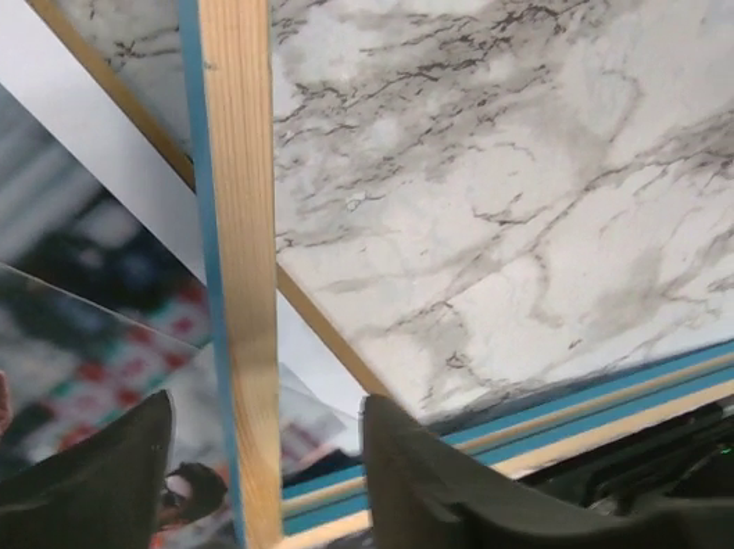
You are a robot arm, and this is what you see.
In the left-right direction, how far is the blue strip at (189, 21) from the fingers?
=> Roughly 1.8 cm to the left.
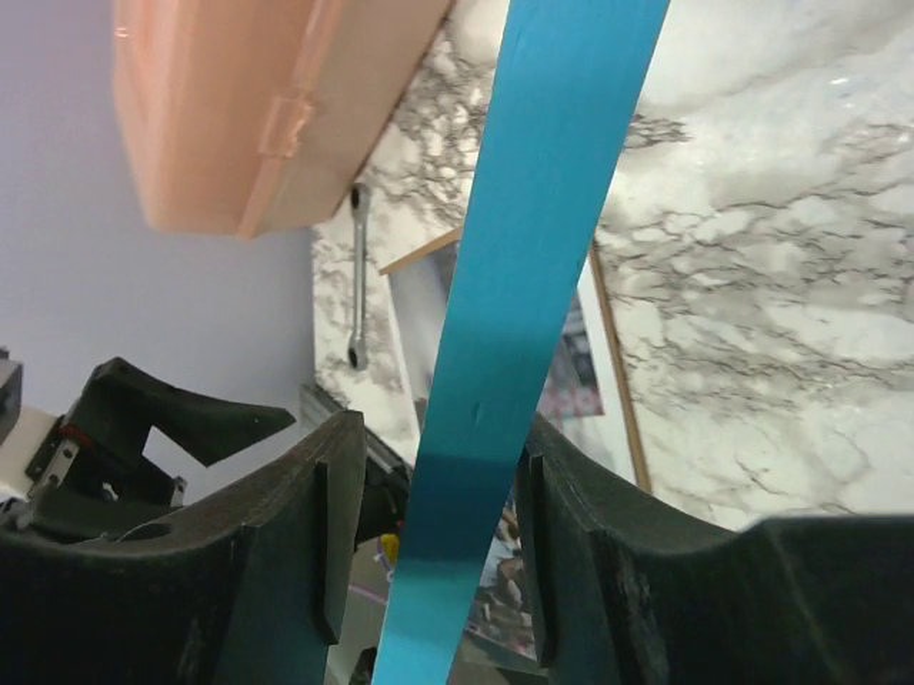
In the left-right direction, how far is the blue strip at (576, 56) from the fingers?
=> Roughly 2.3 cm to the right.
